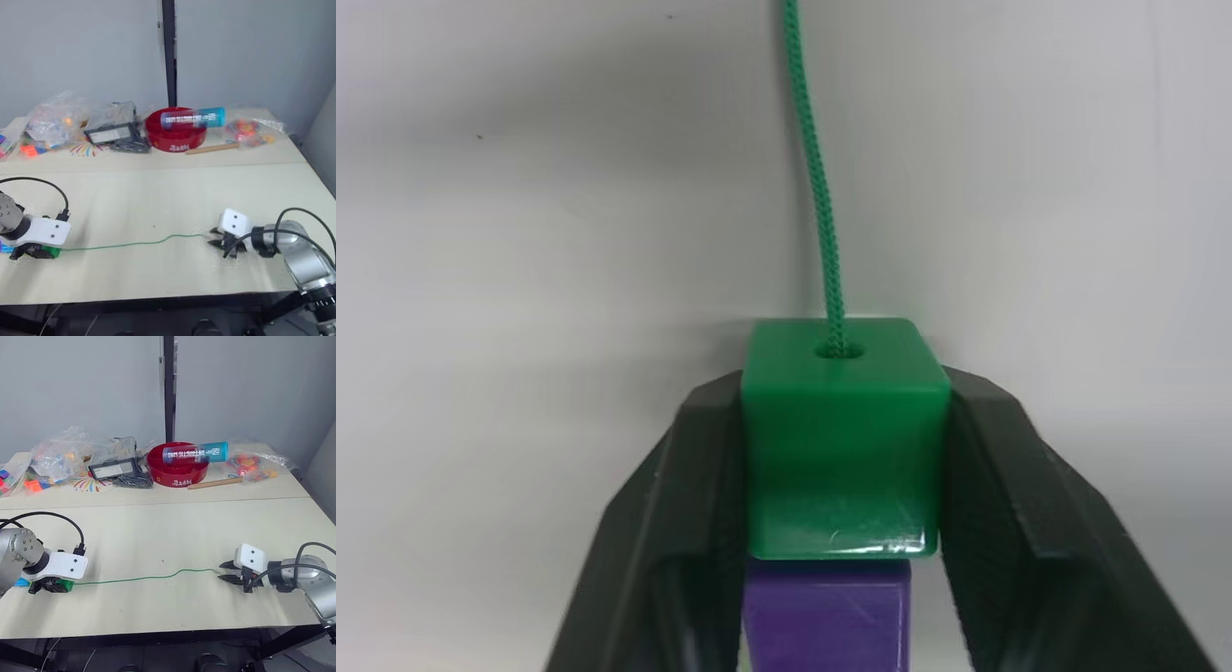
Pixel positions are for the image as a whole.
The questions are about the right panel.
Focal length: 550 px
(1) Teleop here, how wide is the dark green block near 843,447 so I can set the jaws? Tell me briefly.
Solution: It's about 27 mm across.
(2) Depth of the purple block near 826,630 from the viewer? Tell me briefly.
Solution: 90 mm, roughly.
